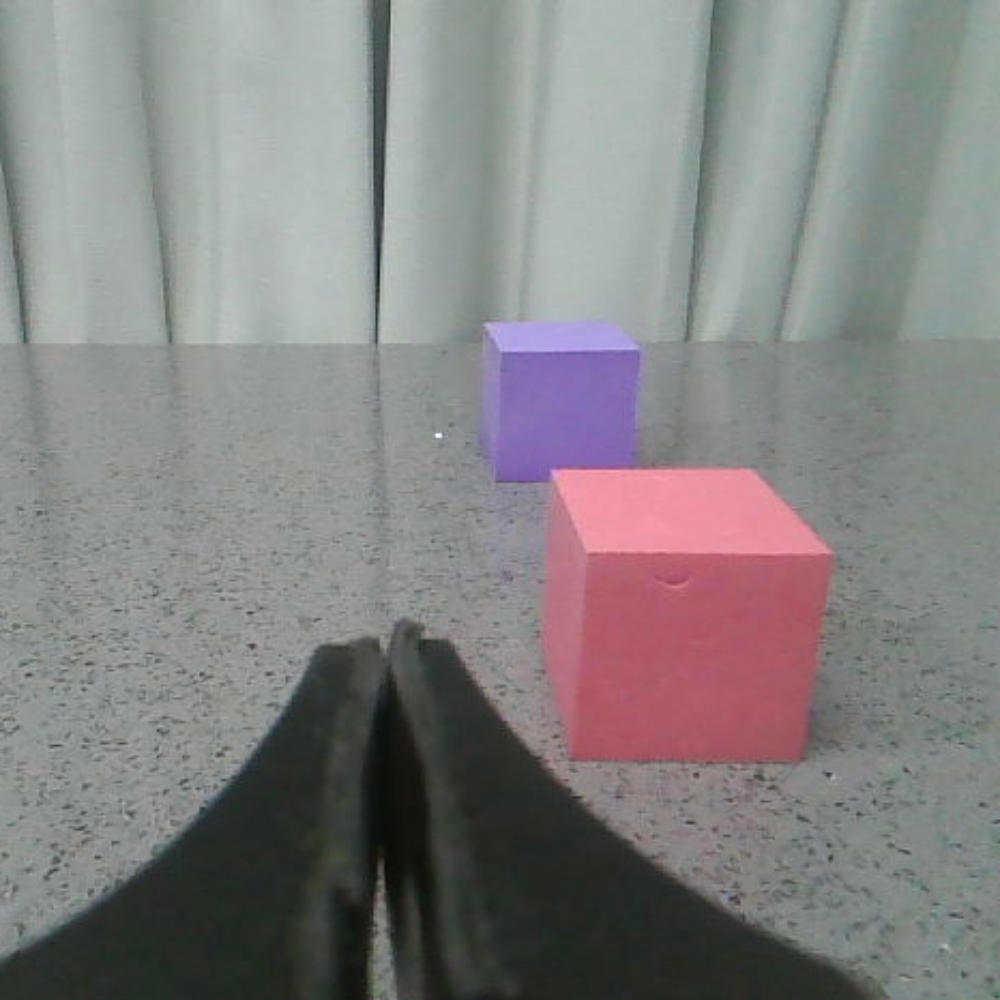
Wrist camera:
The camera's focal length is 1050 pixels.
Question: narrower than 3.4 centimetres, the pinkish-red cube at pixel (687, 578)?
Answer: no

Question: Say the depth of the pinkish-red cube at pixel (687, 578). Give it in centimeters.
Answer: 25.7

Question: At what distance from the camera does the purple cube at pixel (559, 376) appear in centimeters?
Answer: 45.0

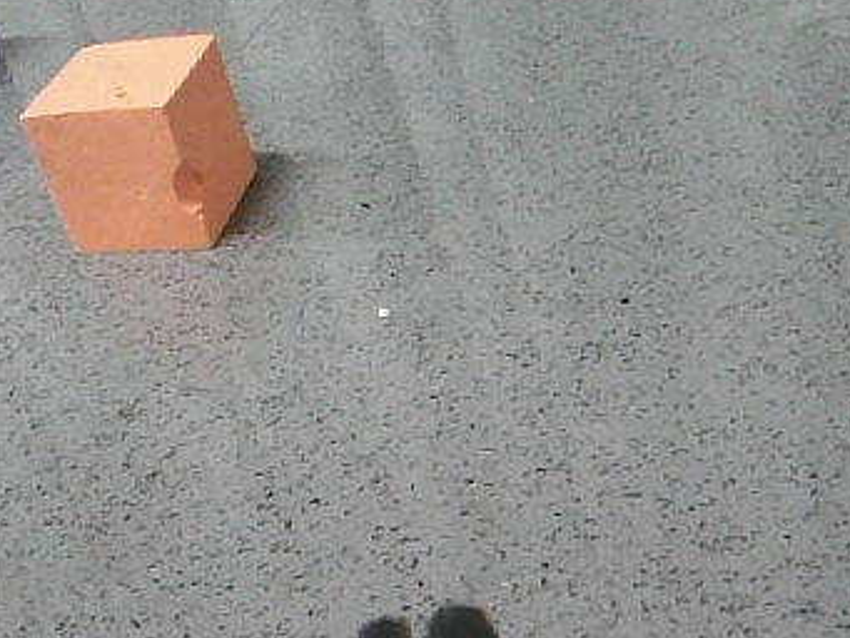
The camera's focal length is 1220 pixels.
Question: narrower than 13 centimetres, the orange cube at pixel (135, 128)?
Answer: yes

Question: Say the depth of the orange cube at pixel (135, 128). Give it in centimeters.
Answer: 45.0

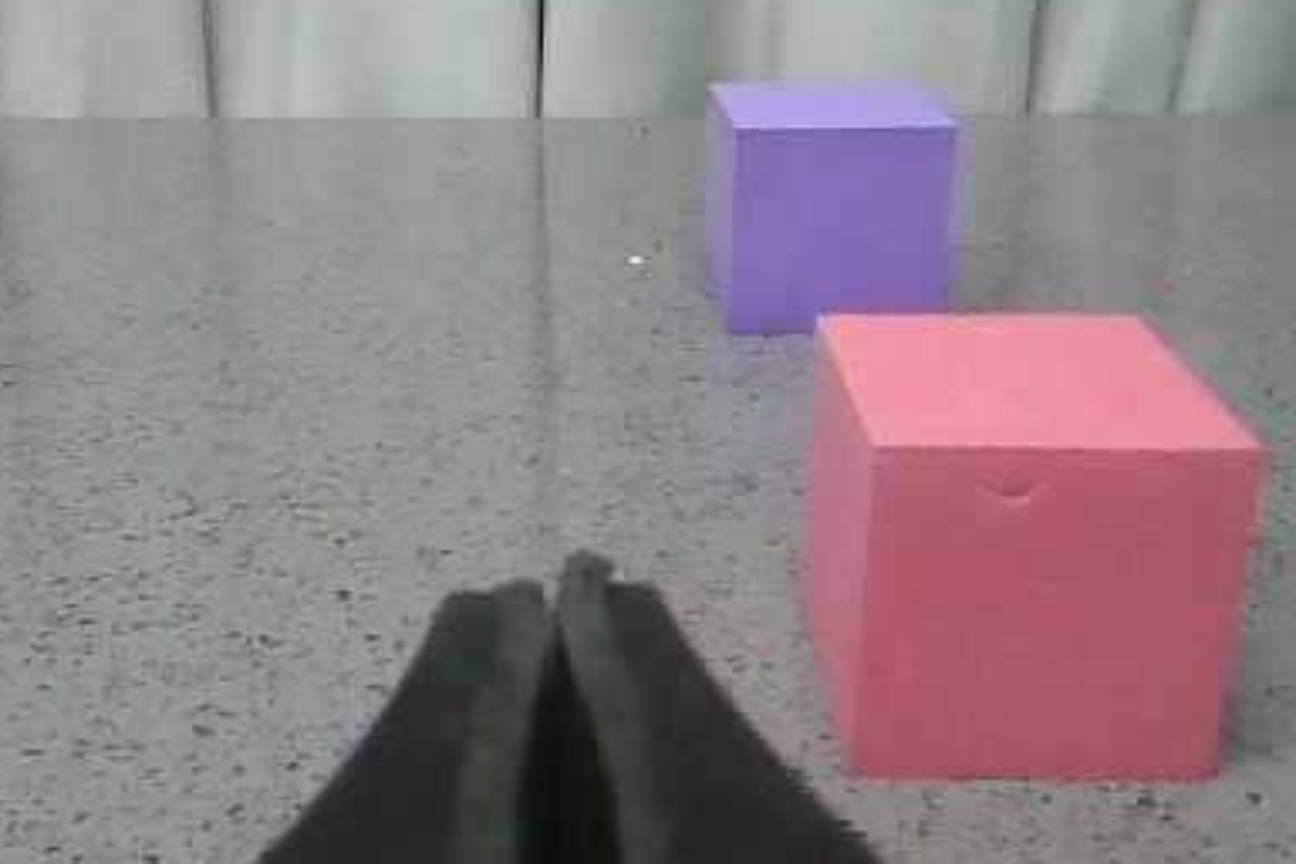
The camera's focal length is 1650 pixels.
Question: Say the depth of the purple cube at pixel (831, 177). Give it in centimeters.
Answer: 44.9

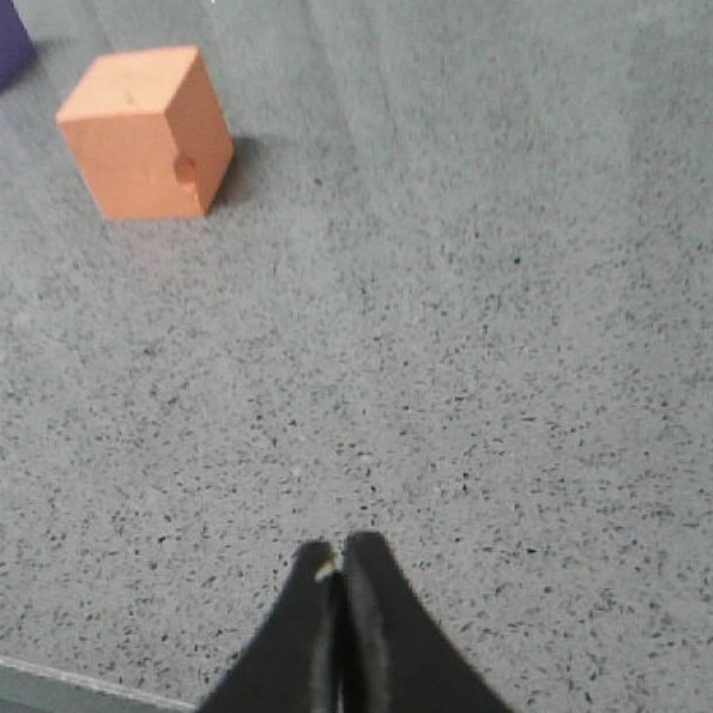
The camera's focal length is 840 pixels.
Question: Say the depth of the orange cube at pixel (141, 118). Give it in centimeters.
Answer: 40.8

